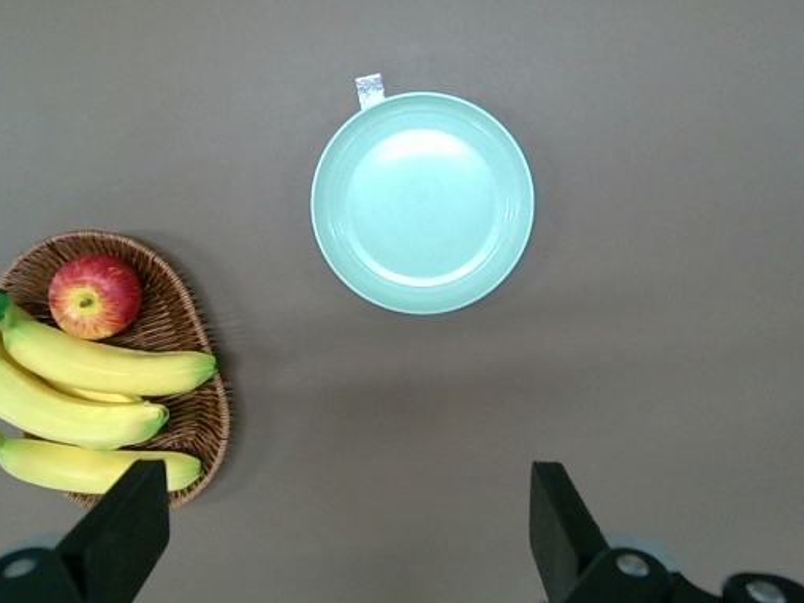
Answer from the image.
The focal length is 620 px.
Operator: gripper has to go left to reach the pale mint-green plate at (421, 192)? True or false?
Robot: false
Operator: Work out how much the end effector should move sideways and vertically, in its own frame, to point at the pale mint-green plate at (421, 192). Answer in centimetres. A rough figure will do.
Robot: Move 4 centimetres to the right and 7 centimetres up.
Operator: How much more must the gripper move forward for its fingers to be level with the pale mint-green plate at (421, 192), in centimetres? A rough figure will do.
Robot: That'd be 41 centimetres.
